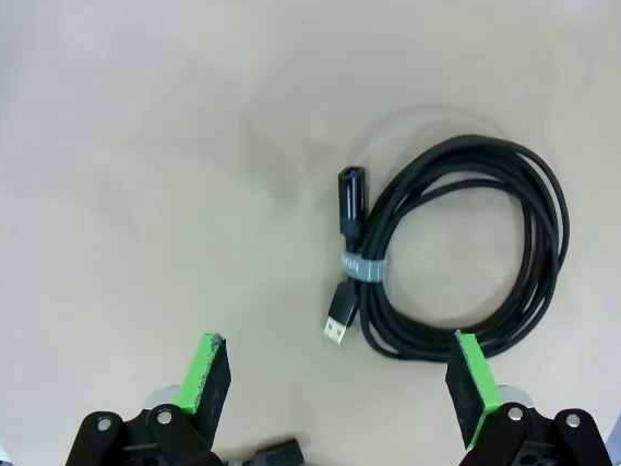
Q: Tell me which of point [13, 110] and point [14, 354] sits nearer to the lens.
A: Point [13, 110] sits closer.
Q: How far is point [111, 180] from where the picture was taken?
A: Its depth is about 7.3 in.
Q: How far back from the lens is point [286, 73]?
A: Depth: 7.0 in.
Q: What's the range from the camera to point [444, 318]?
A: I'd say 8.8 in.
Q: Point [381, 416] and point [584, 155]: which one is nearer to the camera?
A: Point [584, 155] is closest.
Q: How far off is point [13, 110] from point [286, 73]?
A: My estimate is 6.0 in.
